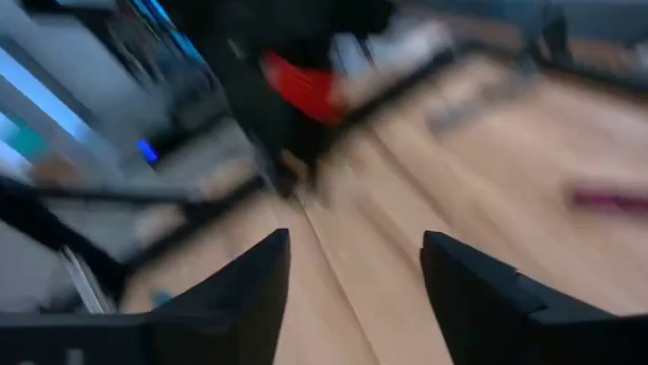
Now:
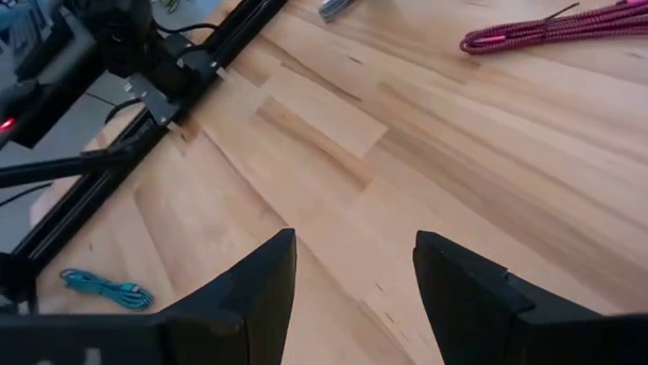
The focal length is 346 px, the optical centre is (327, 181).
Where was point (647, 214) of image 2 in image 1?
out of view
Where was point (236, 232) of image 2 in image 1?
[305, 303]
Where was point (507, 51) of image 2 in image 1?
[610, 209]
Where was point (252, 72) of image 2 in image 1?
[353, 158]
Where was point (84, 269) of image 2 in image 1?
[167, 290]
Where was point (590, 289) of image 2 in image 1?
out of view
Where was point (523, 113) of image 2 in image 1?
[619, 278]
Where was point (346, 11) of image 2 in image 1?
[452, 125]
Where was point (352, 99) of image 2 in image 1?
[441, 210]
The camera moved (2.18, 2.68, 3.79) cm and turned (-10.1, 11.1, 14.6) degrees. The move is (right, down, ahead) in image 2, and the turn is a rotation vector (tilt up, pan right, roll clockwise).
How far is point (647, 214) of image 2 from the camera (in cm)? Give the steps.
Same point in image 1: out of view, so can't triangulate
Depth ≈ 21.0 cm
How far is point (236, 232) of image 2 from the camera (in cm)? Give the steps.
Same point in image 1: (305, 303)
Lens distortion: small
With the camera's turn undone = (305, 303) rotated by (10.1, -11.1, -14.6) degrees = (263, 250)
Parallax in x = 263 - 236 = 27 px
Pixels from centre = 263 - 327 = -64 px
Depth = (focal length · move right - pixels from centre · move ahead) / parallax = (346 · 2.18 - (-64) · 3.79) / 27 = (754.28 - (-242.56)) / 27 = 996.84 / 27 = 36.9 cm
